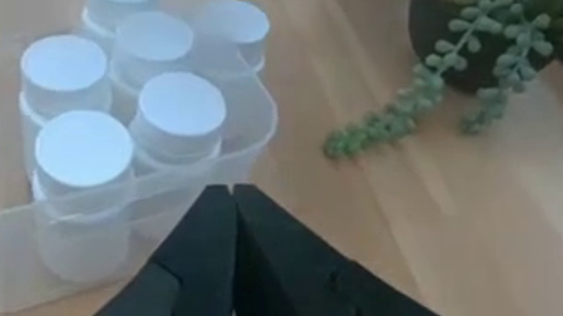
For point <52, 251> and point <258, 231>, how much farther from the camera is the first?
12.0 centimeters.

Guess how far point <280, 262> is from the lens.
7.6 centimeters.

Determine the distance from point <512, 190> to point <280, 262>.
30.9 centimeters.

What depth does the camera see point <536, 196> at?
36.0 centimeters.

Say the depth of point <512, 190>.
35.8 centimeters.

Between point <253, 315> and point <423, 212>, which is nearer the lens?
Point <253, 315>.

